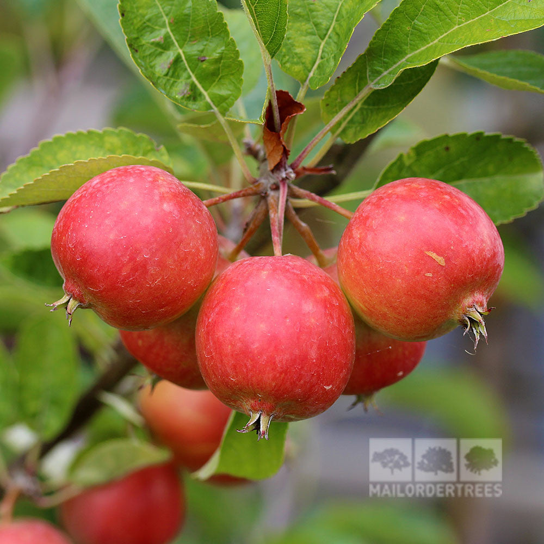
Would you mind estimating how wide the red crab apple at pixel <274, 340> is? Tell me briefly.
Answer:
That'd be about 4.1 cm.
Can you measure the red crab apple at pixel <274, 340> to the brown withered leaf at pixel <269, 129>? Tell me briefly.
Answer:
About 6.0 cm.
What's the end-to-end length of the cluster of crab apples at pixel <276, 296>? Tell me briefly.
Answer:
Roughly 10.6 cm.
